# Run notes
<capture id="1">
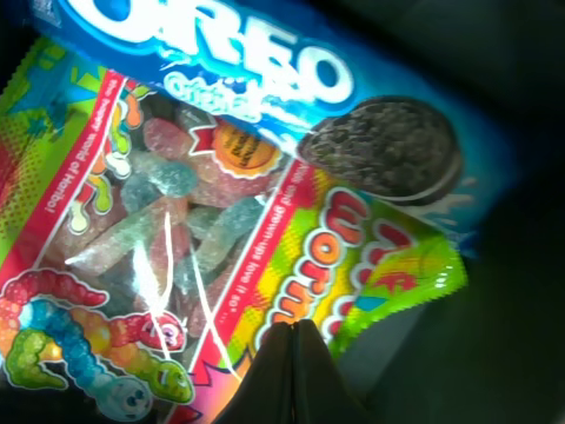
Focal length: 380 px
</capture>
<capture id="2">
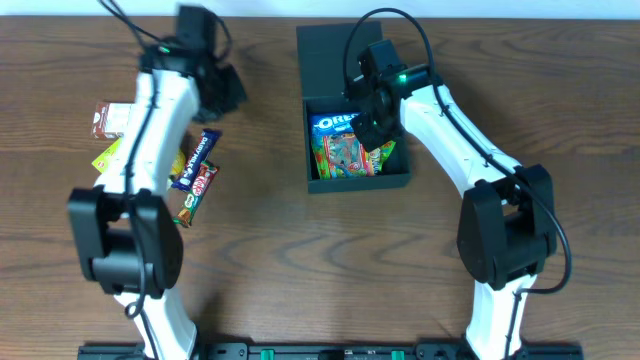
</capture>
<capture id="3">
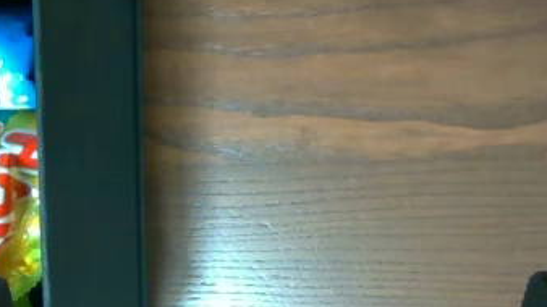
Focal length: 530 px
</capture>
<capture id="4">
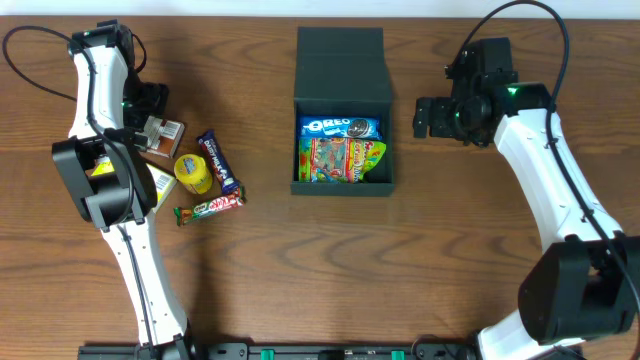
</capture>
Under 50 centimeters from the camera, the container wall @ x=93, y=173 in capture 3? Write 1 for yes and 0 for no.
1

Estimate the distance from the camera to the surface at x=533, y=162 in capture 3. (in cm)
Approximately 22 centimeters.

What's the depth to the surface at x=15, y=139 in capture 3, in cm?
Around 22 centimeters.

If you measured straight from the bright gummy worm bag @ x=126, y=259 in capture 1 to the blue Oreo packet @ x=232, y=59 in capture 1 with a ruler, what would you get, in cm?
Looks like 8 centimeters.

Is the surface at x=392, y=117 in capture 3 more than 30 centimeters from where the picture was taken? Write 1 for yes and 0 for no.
0

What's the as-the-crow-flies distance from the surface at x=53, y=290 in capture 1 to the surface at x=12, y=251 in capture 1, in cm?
Roughly 2 centimeters in a straight line.

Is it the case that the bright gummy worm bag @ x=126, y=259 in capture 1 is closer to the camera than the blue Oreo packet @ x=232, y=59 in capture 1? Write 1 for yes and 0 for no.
0

